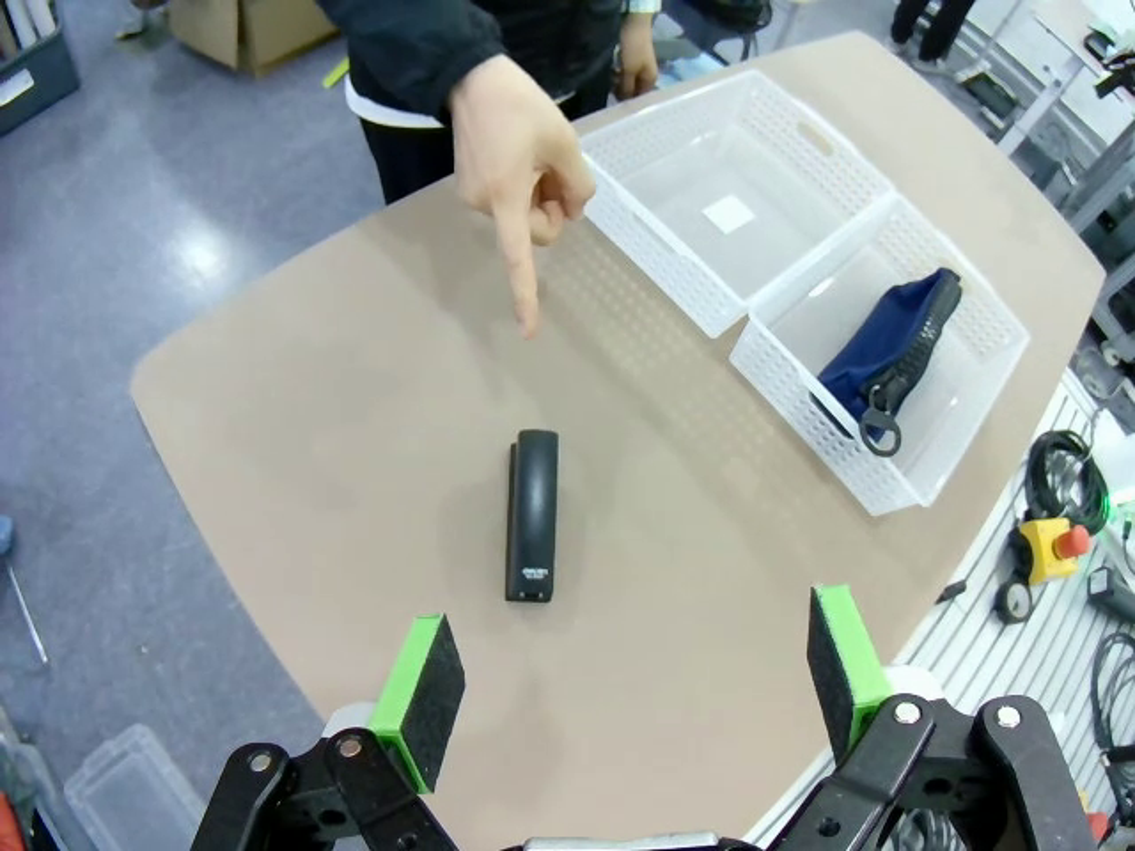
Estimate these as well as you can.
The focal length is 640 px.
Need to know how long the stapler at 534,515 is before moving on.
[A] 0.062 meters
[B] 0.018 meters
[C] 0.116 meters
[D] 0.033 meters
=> C
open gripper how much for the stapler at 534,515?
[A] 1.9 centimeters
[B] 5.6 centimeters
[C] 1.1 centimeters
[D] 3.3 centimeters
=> D
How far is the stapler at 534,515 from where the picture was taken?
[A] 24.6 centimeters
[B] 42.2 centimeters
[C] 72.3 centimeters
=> B
